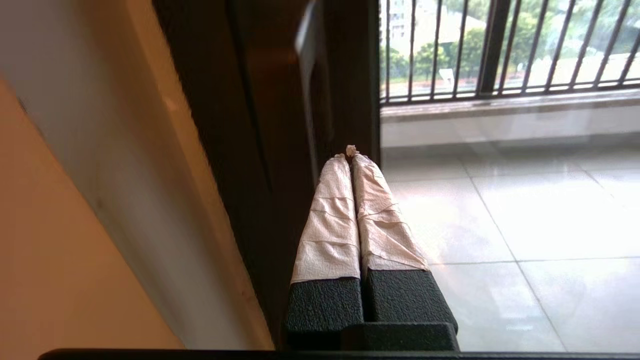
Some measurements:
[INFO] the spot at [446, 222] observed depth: 1.40 m
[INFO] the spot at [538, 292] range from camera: 1.11 m
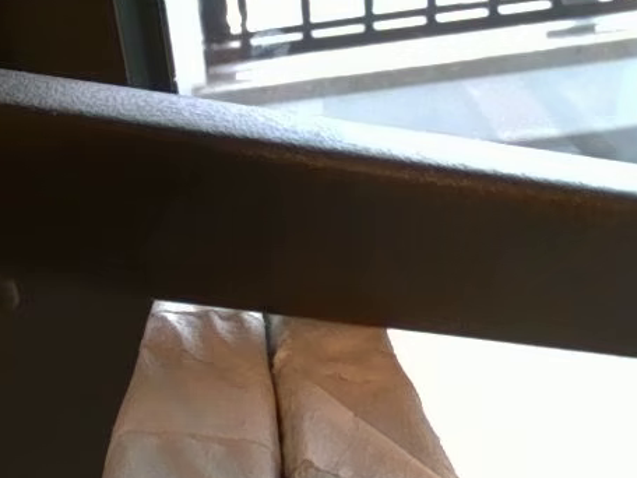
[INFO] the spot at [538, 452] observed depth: 1.32 m
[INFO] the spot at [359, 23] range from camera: 1.74 m
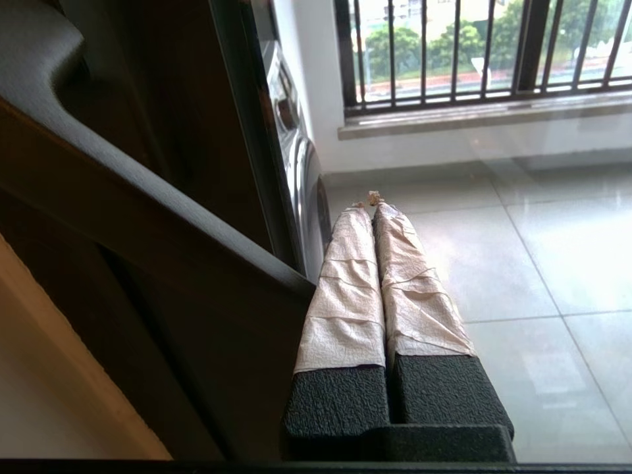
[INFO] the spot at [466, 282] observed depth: 1.33 m
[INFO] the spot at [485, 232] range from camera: 1.48 m
